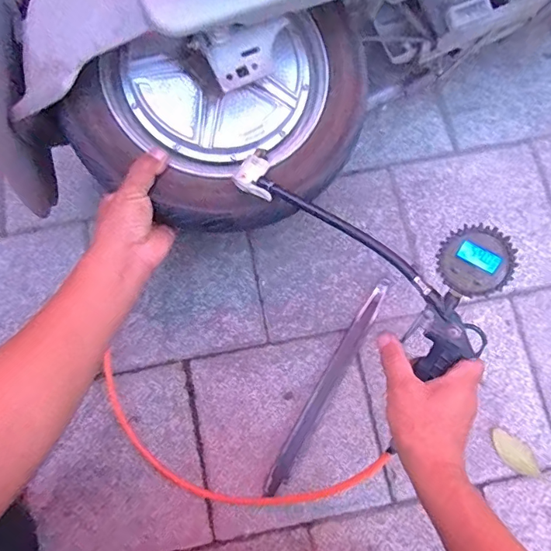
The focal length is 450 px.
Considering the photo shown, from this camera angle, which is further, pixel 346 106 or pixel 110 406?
pixel 110 406

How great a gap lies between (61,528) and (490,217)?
77.8cm

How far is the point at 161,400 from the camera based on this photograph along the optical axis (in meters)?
0.656

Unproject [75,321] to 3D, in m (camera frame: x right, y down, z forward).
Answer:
(-0.186, 0.043, 0.417)

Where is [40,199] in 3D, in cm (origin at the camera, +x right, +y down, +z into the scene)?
(-30.5, -9.8, 58.2)

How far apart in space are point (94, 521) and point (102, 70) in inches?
22.64

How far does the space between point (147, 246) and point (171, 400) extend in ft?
0.891

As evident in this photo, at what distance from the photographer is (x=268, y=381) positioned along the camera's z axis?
0.661m

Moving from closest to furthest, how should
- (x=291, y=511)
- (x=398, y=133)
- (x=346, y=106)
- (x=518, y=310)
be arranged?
(x=346, y=106) < (x=291, y=511) < (x=518, y=310) < (x=398, y=133)

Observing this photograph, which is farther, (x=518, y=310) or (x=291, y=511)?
(x=518, y=310)

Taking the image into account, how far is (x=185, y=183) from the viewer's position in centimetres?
51.0

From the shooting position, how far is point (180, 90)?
51.0 cm

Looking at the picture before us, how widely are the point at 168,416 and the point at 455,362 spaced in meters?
0.404

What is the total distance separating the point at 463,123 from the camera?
30.11 inches

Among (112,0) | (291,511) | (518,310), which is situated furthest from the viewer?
(518,310)

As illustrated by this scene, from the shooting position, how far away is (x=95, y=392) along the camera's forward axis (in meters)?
0.655

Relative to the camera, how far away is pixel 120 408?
65.1 centimetres

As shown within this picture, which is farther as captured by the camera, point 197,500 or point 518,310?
point 518,310

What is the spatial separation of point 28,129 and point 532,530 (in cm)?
82.2

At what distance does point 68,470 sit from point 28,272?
309 millimetres

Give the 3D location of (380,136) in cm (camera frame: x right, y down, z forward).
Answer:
(17.7, -23.4, 75.4)

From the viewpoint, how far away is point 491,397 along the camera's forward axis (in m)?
0.656

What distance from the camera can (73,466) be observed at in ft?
2.068
